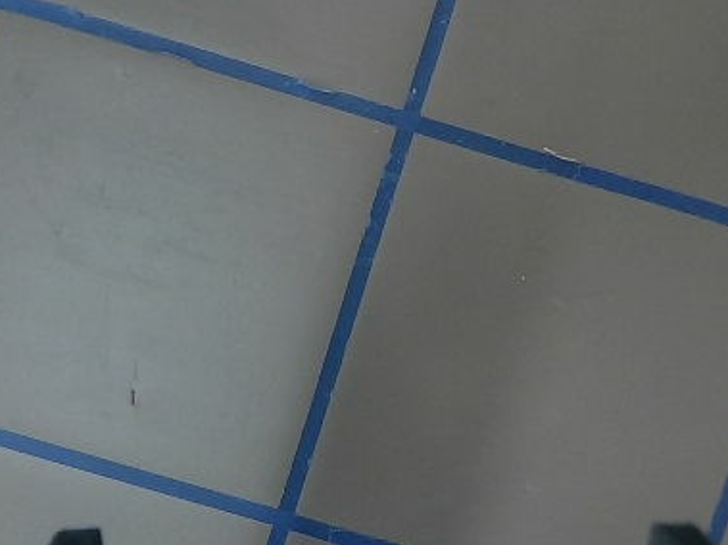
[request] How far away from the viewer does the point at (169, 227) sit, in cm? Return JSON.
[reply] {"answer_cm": 49.2}
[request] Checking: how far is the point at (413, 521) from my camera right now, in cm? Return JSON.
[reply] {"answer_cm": 52.4}
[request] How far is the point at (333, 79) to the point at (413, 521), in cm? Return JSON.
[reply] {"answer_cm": 25.7}
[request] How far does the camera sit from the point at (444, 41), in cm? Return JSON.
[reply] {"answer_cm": 48.8}
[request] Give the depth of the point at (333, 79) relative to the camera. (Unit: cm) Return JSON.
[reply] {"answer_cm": 48.6}
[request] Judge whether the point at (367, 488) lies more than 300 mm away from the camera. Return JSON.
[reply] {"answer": true}
